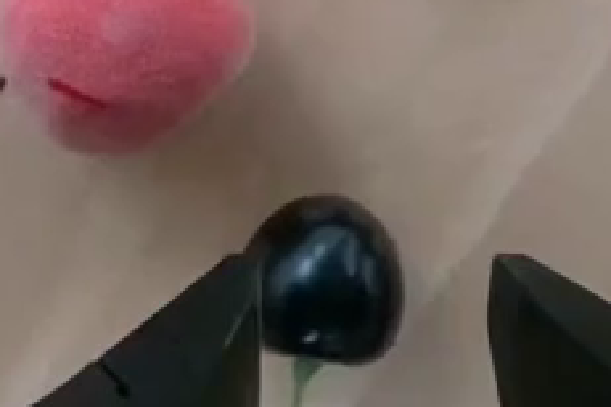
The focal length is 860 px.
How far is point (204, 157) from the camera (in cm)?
13.5
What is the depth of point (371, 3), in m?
0.137
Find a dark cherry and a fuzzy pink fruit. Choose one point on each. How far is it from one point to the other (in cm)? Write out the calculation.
Dark cherry: at (334, 297), depth ~ 12.2 cm
Fuzzy pink fruit: at (122, 11), depth ~ 10.4 cm
Offset in the image plane ~ 4.6 cm
Depth offset = 12.2 - 10.4 = 1.8 cm
Total distance = sqrt(offset in the image plane**2 + depth offset**2) = sqrt(4.6**2 + 1.8**2) = 4.9 cm
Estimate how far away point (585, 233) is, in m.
0.146
